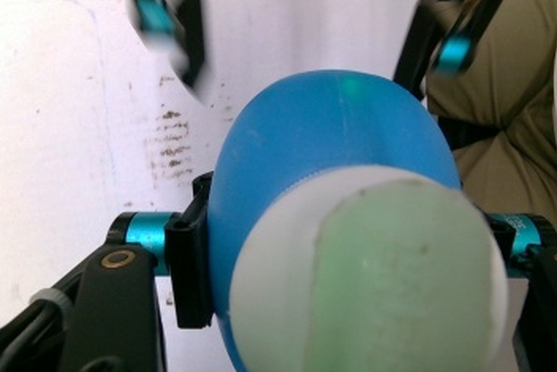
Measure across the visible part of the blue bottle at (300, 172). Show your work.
True size: about 6.3 cm
Edge pixels: (207, 225), (419, 105)
Apparent size = sqrt((419 - 207)^2 + (225 - 105)^2) = 244 px
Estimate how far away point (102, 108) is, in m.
0.33
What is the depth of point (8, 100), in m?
0.33
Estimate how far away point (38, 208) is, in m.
0.33
